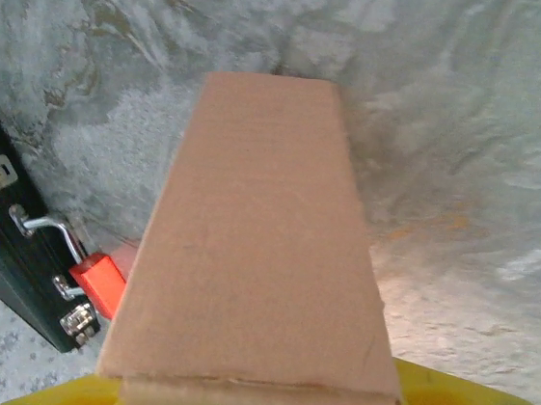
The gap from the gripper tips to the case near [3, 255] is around 35.1 cm.
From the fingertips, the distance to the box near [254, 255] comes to 3.6 cm.
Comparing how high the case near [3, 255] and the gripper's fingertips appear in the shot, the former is higher.
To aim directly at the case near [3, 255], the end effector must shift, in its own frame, down.
